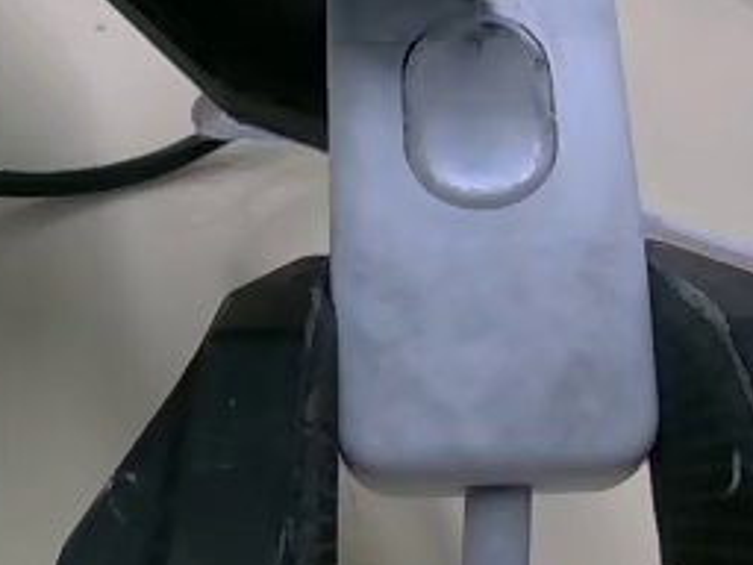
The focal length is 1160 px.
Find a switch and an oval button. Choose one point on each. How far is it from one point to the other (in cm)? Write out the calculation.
Switch: pixel (489, 231), depth ~ 8.8 cm
Oval button: pixel (475, 104), depth ~ 9.1 cm
Difference in the image plane ~ 1.0 cm
Depth difference = 9.1 - 8.8 = 0.3 cm
Straight-line distance = sqrt(difference in the image plane**2 + depth difference**2) = sqrt(1.0**2 + 0.3**2) = 1.0 cm
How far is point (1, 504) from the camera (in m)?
0.19
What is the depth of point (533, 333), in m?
0.09
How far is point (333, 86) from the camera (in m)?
0.09
